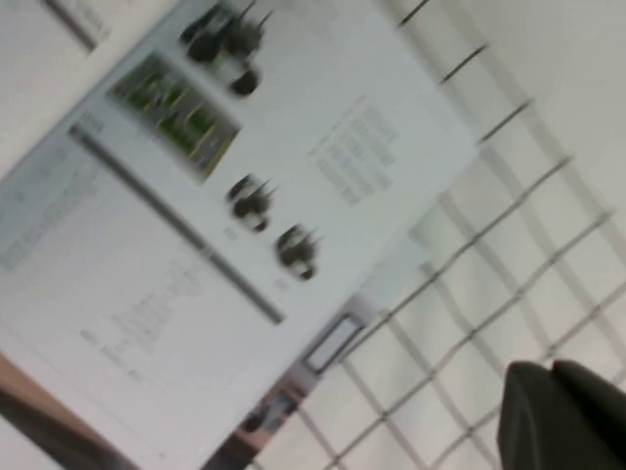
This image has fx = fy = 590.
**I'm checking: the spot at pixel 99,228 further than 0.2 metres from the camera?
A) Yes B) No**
A) Yes

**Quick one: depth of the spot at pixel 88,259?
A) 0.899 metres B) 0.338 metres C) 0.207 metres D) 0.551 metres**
B) 0.338 metres

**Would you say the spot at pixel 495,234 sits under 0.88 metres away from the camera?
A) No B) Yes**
B) Yes

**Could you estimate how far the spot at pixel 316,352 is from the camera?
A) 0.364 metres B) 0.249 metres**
A) 0.364 metres

